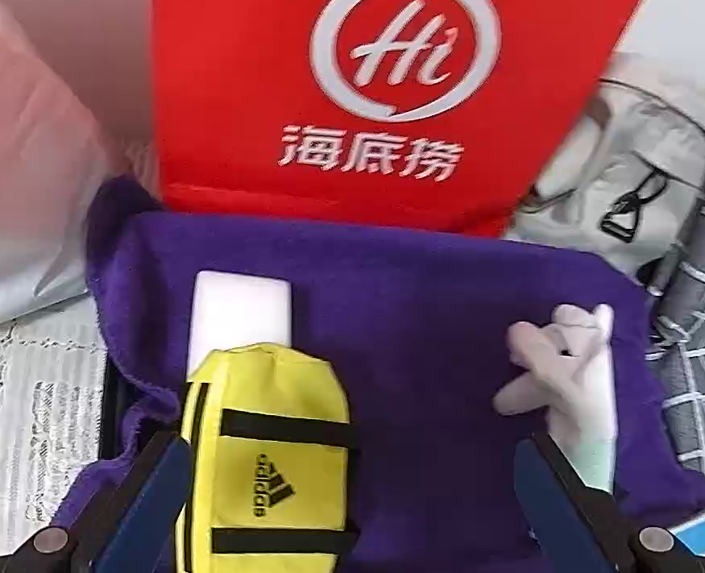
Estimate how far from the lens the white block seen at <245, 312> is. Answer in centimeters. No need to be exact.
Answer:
24 centimetres
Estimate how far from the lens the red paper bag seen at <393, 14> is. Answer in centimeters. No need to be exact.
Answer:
19 centimetres
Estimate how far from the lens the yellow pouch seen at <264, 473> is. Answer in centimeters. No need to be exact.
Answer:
19 centimetres
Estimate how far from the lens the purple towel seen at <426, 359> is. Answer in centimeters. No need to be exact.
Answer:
29 centimetres
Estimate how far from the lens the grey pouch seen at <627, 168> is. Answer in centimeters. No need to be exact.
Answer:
31 centimetres
